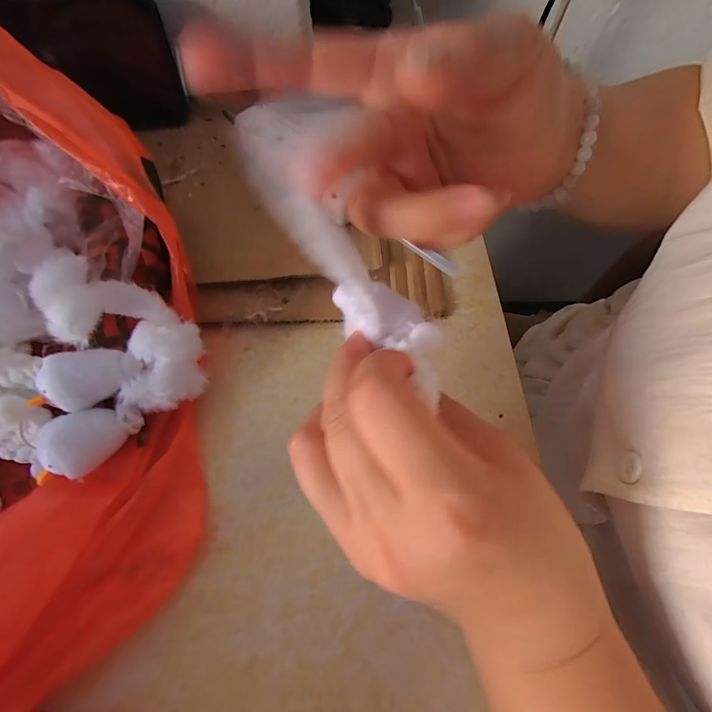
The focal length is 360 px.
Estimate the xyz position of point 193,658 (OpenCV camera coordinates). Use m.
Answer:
(-0.073, 0.135, 0.162)

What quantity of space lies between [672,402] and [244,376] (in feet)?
0.658

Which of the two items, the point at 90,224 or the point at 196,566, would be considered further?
the point at 90,224

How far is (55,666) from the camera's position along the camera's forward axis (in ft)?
0.459

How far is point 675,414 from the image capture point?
133mm

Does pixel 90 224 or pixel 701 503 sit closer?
pixel 701 503

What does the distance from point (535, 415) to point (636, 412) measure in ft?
0.402

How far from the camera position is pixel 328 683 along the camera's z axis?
15.8cm

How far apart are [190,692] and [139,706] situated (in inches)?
0.87

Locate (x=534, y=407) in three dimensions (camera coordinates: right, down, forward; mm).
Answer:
(134, 39, 272)

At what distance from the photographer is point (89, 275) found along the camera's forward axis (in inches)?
7.59

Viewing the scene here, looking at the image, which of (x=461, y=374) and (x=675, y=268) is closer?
(x=675, y=268)

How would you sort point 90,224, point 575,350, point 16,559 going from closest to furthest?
point 16,559 < point 90,224 < point 575,350

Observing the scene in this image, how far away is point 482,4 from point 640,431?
18.19 inches

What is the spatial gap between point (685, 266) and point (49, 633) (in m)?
0.296

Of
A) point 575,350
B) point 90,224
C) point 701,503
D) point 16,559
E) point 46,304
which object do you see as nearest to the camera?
point 701,503

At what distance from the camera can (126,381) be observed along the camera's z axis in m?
0.180

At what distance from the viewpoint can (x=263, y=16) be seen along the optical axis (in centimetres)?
26.7

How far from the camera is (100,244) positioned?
0.660ft

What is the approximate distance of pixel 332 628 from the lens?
165mm

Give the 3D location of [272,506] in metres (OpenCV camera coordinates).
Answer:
(-0.043, 0.077, 0.188)

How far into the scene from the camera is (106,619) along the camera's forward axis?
152 mm

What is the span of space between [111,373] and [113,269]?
62mm
